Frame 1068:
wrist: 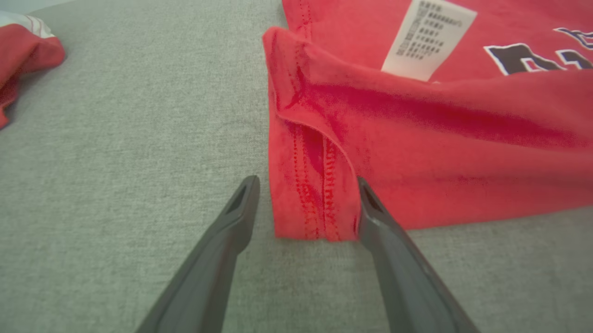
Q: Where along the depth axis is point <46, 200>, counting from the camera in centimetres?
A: 11.1 cm
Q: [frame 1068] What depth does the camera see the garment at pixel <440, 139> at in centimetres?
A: 11.6 cm
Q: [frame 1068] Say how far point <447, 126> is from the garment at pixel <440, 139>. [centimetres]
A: 1.0 cm
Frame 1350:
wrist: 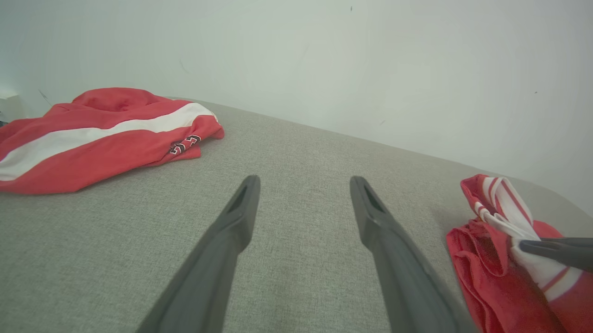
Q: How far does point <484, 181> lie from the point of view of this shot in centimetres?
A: 25.3 cm
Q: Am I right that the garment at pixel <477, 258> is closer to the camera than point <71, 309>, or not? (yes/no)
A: no
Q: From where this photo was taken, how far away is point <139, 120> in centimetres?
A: 29.2 cm
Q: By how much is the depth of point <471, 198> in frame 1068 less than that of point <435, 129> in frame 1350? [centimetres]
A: 56.5 cm
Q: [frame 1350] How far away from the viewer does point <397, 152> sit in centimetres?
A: 46.0 cm
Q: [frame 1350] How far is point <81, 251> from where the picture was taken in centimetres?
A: 17.7 cm
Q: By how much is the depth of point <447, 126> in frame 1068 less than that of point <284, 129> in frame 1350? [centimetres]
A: 30.9 cm
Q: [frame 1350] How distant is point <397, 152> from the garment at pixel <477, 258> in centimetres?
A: 26.8 cm
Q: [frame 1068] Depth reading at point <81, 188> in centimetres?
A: 11.3 cm
